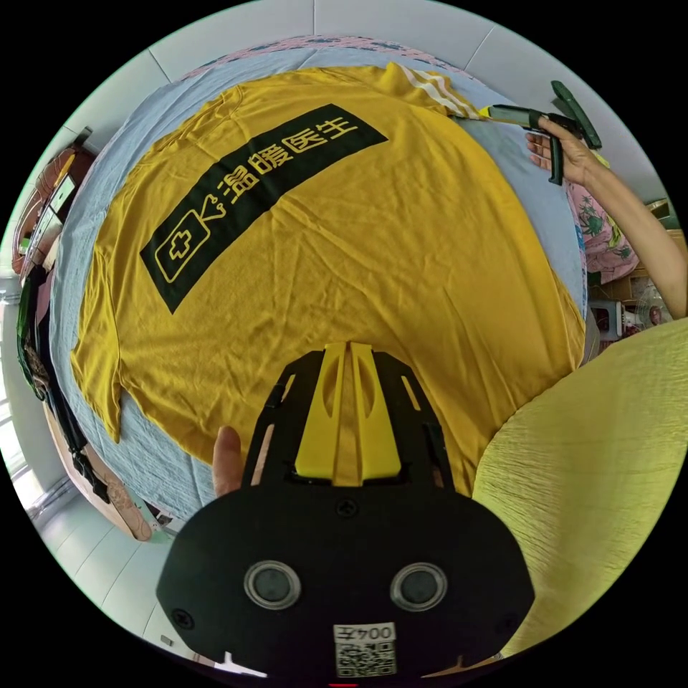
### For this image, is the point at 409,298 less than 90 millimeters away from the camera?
no

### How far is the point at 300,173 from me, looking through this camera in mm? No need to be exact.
182 millimeters

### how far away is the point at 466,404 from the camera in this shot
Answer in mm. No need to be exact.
226 millimeters

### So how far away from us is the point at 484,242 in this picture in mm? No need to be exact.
203 millimeters

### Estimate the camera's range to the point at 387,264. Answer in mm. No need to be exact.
202 millimeters

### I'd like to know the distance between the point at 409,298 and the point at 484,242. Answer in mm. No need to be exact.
139 millimeters

